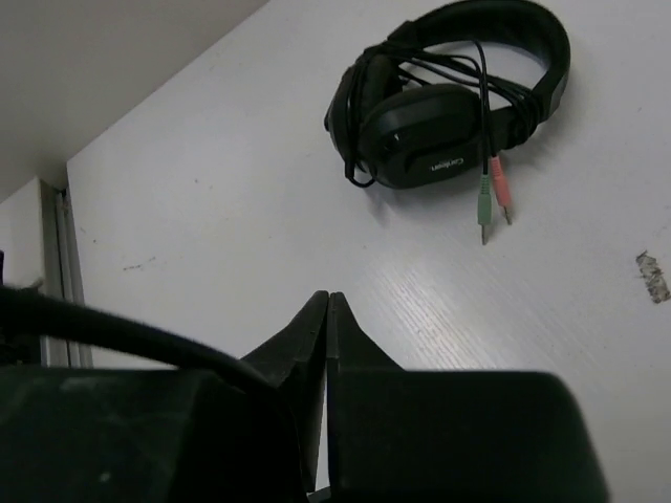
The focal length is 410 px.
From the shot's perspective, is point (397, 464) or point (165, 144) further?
point (165, 144)

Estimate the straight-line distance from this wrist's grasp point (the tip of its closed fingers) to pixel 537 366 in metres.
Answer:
0.150

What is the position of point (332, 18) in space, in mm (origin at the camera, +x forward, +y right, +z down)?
(470, -14, -265)

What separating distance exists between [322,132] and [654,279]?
283 mm

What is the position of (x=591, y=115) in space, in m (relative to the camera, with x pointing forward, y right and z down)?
(0.290, 0.176, -0.095)

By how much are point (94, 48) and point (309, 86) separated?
28.2 cm

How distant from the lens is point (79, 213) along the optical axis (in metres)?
0.491

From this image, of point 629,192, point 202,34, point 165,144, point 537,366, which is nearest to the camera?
point 537,366

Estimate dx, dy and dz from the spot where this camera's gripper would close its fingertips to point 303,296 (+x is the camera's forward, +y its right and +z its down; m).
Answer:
(0.165, -0.026, 0.017)

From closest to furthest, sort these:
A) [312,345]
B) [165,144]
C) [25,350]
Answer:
[312,345] → [25,350] → [165,144]

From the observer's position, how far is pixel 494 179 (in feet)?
0.875

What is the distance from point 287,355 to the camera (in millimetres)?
87

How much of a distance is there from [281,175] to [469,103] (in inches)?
7.31

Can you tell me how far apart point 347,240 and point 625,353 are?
0.192 metres

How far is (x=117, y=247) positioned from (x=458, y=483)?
47.3cm

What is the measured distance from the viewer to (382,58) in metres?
0.308

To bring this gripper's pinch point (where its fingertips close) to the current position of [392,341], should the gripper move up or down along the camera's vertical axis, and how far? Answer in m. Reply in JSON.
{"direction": "down", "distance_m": 0.042}

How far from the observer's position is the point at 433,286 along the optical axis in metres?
0.278

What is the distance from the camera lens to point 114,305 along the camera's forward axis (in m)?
0.393

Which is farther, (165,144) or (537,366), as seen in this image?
(165,144)

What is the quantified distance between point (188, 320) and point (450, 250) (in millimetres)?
224

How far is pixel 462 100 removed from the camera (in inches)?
10.30

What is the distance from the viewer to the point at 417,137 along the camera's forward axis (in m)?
0.264

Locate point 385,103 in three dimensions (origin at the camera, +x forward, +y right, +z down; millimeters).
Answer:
(270, 27, -96)

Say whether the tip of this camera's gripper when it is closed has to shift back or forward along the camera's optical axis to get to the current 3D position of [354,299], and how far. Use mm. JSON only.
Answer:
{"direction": "forward", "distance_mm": 147}

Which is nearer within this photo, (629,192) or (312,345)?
(312,345)

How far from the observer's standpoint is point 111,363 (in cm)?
36.2
